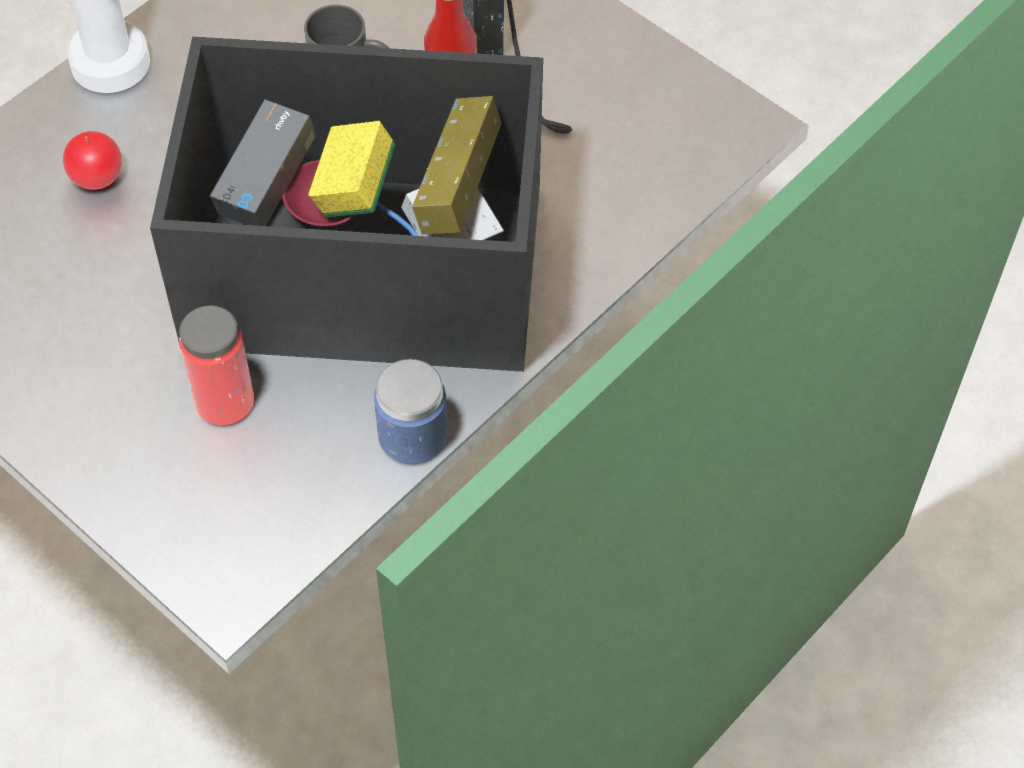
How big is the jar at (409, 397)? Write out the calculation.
Real size: about 11.3 cm
Edge pixels: (407, 359), (413, 462)
Apparent size = sqrt((413 - 407)^2 + (462 - 359)^2) = 103 px
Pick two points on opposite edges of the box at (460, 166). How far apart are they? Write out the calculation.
Real size: about 5.5 cm
Edge pixels: (433, 156), (481, 174)
Apparent size = sqrt((481 - 433)^2 + (174 - 156)^2) = 51 px
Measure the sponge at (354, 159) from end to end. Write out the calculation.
Real size: about 10.3 cm
Edge pixels: (337, 215), (366, 123)
Apparent size = sqrt((366 - 337)^2 + (215 - 123)^2) = 96 px
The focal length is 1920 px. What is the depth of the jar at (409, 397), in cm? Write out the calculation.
Depth = focal length * real size / apparent size = 1920 * 11.3 / 103 = 210.6 cm
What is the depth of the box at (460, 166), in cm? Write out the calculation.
Depth = focal length * real size / apparent size = 1920 * 5.5 / 51 = 207.1 cm
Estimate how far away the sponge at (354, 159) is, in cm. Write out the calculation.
Depth = focal length * real size / apparent size = 1920 * 10.3 / 96 = 206.0 cm
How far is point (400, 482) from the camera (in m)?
2.030
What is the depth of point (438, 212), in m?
1.968
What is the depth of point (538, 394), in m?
2.913
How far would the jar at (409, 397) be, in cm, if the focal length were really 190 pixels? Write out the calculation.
Depth = focal length * real size / apparent size = 190 * 11.3 / 103 = 20.8 cm
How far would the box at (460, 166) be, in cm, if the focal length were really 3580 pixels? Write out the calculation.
Depth = focal length * real size / apparent size = 3580 * 5.5 / 51 = 386.1 cm
